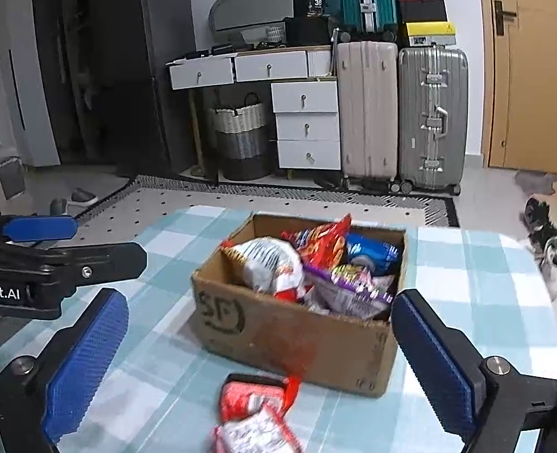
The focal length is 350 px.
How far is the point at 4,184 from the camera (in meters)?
1.326

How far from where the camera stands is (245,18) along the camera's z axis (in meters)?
1.864

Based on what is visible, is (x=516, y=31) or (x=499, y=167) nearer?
(x=516, y=31)

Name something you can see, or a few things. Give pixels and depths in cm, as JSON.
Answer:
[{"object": "red-and-white packet", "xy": [258, 437], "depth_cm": 23.3}, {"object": "open cardboard box", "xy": [290, 335], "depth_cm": 29.1}, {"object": "red packet", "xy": [253, 395], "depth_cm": 27.5}]

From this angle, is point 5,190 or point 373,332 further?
point 5,190

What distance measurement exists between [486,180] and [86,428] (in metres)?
2.099

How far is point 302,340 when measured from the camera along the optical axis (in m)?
0.287

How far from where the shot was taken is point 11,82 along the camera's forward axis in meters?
2.196

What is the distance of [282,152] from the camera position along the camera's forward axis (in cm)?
188.8

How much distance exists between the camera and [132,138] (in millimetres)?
2116

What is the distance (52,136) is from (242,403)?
2.928 meters

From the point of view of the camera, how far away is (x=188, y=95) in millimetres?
1941

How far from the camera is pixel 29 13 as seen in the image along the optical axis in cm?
184.3

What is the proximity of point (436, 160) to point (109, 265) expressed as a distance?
5.587 feet

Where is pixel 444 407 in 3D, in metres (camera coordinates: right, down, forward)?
(0.043, 0.047, 0.074)

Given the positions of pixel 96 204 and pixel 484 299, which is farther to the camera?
pixel 96 204

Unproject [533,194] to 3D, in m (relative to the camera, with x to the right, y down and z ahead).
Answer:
(1.417, -0.146, 1.552)

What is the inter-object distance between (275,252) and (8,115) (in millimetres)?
3383
